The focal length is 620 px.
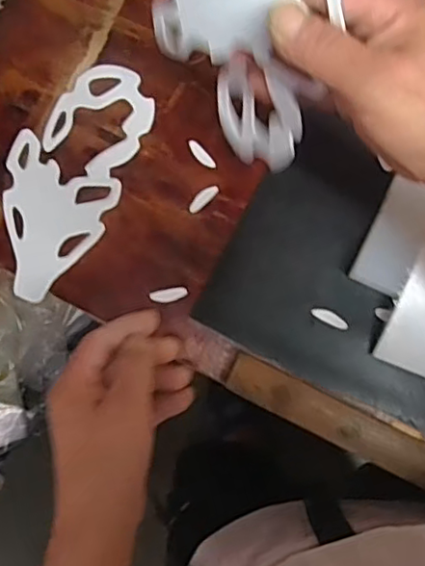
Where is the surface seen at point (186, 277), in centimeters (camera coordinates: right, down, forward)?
(-2.3, -0.5, 55.3)

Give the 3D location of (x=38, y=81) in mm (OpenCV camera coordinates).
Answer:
(-166, -192, 579)

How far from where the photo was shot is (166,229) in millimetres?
558

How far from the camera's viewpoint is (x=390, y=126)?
28.5 centimetres

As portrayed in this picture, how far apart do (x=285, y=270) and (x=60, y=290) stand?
0.20 metres

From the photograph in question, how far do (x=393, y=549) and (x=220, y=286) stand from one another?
258 millimetres

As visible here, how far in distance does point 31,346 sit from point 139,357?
0.74 metres

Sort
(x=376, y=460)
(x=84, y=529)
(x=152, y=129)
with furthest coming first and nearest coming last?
(x=152, y=129)
(x=376, y=460)
(x=84, y=529)

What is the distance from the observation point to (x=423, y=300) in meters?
0.51

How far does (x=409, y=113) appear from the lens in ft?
0.92

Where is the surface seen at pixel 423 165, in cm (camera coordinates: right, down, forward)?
(10.4, -5.8, 29.8)

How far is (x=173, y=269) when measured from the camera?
0.55 m

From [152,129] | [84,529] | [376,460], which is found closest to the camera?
[84,529]

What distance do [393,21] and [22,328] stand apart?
943 millimetres

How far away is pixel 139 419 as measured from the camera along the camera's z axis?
405 mm

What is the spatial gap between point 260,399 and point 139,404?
0.14 metres

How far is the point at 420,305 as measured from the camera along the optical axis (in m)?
0.51

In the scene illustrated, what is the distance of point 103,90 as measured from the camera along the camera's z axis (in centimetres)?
57.2

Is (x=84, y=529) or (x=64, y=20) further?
(x=64, y=20)

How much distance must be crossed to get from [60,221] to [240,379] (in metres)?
0.21

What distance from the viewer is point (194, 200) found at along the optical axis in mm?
560

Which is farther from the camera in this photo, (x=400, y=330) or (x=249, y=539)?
(x=249, y=539)

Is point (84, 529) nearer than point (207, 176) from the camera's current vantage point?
Yes
